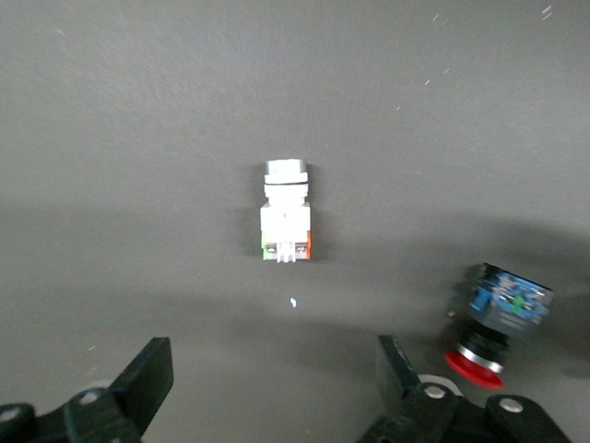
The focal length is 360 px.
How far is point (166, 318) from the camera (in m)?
0.266
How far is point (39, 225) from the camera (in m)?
0.255
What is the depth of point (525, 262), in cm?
25.4
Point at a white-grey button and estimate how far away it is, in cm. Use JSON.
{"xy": [286, 210], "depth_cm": 21.7}
